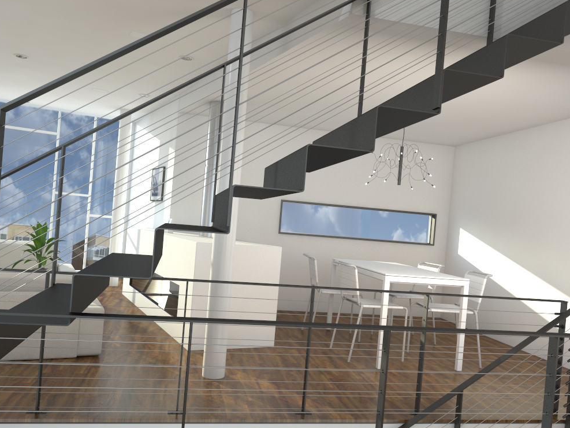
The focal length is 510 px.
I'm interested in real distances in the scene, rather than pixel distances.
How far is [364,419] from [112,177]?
6.22m

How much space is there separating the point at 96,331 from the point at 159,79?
278 centimetres

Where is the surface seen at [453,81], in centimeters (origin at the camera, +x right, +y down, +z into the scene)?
(67, -52, 204)

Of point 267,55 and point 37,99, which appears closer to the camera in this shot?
point 267,55

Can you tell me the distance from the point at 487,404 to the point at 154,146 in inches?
201

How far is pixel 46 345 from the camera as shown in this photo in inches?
135

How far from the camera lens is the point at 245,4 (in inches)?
69.0

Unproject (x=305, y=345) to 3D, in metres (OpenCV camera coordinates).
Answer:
(0.18, 1.14, 4.43)

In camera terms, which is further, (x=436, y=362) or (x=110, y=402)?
(x=436, y=362)

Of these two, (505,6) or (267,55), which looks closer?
(505,6)

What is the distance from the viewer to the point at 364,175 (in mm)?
6330

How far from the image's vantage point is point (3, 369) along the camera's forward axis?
10.4ft

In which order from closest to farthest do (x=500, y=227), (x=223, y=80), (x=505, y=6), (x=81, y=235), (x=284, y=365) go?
(x=223, y=80) < (x=505, y=6) < (x=284, y=365) < (x=500, y=227) < (x=81, y=235)

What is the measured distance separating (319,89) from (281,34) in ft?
5.71

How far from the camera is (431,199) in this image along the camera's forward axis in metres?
6.51

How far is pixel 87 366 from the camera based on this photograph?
3355mm

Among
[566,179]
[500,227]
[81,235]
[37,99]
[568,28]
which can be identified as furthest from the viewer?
[81,235]

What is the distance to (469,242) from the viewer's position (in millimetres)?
6026

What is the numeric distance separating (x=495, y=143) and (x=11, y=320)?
5323mm

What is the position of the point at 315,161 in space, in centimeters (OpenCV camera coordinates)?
(13, -23, 225)

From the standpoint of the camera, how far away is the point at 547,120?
188 inches

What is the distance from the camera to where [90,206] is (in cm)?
780

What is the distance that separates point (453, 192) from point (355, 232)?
4.45 feet
